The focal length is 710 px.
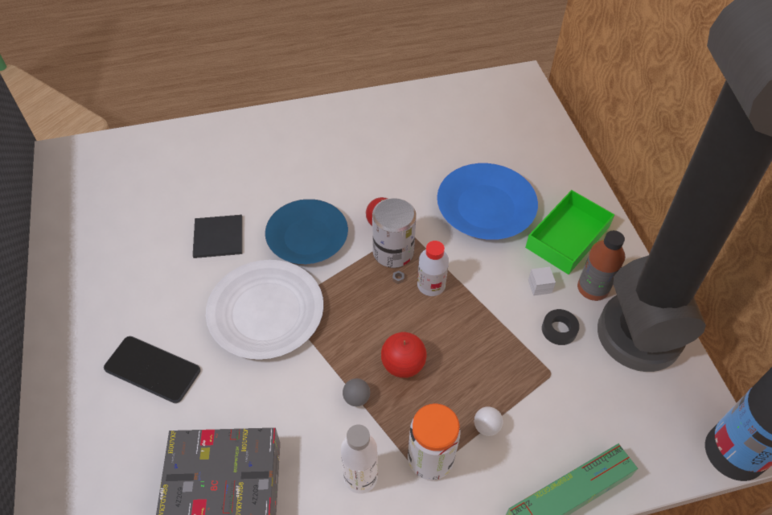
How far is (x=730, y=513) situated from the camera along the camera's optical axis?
1277 mm

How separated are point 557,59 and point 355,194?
0.607m

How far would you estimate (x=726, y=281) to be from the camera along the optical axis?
1.156 metres

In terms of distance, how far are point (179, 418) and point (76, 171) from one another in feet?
1.934

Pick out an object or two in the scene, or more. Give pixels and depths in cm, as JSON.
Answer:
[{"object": "can", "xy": [393, 232], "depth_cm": 116.9}]

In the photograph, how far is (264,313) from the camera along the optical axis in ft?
3.914

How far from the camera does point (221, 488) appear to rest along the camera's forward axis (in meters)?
0.965

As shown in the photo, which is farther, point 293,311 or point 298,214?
point 298,214

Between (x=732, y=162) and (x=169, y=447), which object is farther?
(x=169, y=447)

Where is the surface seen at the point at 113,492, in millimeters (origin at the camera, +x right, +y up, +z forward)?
(-393, -338, 1021)

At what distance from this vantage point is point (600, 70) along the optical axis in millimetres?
1425

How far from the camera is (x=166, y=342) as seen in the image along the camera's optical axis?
1.166 meters

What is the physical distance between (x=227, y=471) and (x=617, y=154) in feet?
3.151

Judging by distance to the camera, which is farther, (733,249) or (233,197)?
(233,197)

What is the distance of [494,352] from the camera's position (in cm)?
115.8

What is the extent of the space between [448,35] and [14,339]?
202.6 cm

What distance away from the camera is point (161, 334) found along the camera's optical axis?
1.175 metres

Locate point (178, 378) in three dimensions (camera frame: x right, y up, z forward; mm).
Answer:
(-329, -191, 1118)
